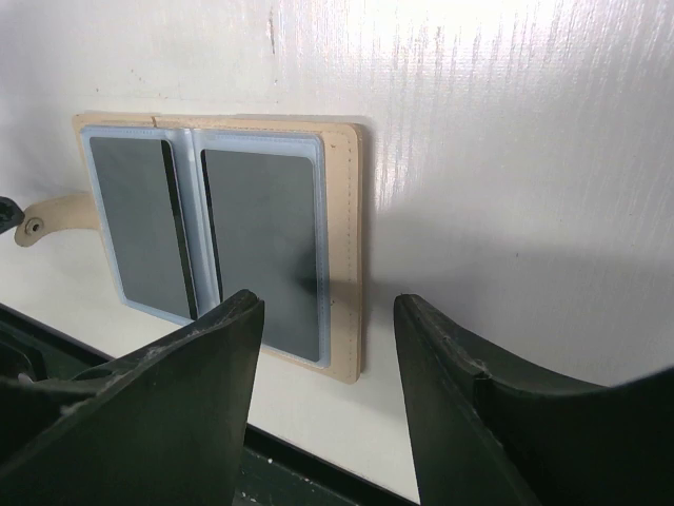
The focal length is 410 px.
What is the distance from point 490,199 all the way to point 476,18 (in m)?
0.051

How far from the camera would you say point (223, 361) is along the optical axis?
0.323 feet

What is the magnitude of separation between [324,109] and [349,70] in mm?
15

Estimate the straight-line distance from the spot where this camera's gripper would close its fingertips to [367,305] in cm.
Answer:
1.8

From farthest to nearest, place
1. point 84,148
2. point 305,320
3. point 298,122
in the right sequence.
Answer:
point 84,148 → point 305,320 → point 298,122

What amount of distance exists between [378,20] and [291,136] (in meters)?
0.046

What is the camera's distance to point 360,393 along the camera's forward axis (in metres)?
0.178

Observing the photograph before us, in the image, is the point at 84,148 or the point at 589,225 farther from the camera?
the point at 84,148

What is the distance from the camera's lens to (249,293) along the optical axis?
14.0 cm

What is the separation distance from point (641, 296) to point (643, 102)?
5.2cm

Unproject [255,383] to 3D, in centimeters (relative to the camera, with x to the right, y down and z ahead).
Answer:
(-4.0, 6.8, 21.1)

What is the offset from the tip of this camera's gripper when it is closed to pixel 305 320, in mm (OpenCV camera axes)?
(-9, 10, 20)

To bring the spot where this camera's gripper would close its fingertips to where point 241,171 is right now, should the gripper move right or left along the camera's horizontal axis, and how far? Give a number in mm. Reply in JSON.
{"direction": "left", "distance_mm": 33}

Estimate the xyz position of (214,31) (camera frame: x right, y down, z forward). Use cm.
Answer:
(-4.5, -8.2, 15.3)

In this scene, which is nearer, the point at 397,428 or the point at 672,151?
the point at 672,151

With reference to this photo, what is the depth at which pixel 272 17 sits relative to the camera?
14.0 cm

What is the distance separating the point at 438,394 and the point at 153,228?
0.152 metres

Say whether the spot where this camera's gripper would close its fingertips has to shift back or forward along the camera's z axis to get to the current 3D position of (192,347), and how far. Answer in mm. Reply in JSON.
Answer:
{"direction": "back", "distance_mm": 58}

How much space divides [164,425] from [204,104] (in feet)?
0.446

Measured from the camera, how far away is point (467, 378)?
74 mm

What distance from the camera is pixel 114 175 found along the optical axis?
19.2 cm

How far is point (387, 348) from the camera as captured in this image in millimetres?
163

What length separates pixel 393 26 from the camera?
0.123 m

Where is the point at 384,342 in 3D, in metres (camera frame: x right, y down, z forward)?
(0.020, 0.036, 0.162)

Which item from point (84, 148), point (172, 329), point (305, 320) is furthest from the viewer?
point (172, 329)

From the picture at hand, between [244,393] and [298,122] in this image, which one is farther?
[298,122]

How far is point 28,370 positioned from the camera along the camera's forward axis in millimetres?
348
